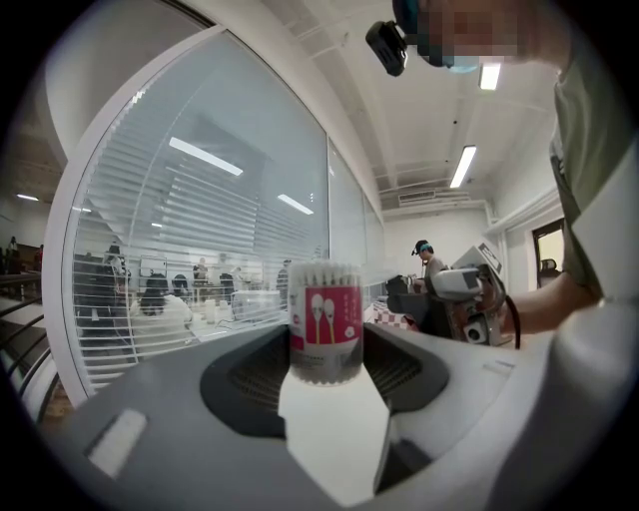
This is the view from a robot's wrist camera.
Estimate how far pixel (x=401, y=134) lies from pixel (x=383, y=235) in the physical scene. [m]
2.282
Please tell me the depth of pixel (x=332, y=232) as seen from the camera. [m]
1.016
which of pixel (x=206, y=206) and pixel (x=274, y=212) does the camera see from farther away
pixel (x=274, y=212)
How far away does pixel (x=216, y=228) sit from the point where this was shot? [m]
0.390
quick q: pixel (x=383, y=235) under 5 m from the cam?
Yes.
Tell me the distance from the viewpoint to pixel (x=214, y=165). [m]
0.368
